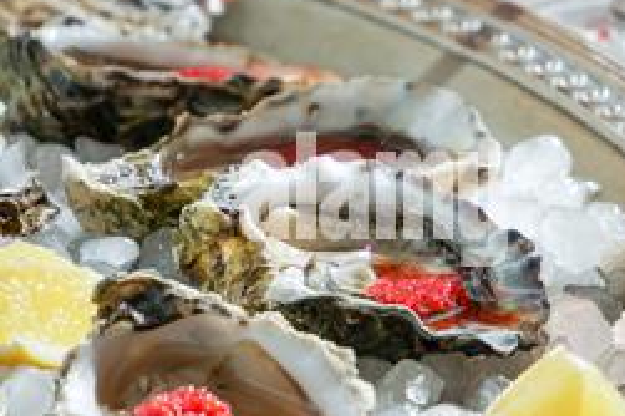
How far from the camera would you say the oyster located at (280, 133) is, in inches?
Close to 34.2 inches.

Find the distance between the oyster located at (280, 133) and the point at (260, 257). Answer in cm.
About 7.5 centimetres, straight-line.

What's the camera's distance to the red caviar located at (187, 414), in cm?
The red caviar located at (187, 414) sits about 74.2 centimetres away.

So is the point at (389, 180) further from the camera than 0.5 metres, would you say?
Yes

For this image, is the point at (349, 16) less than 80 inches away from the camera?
Yes

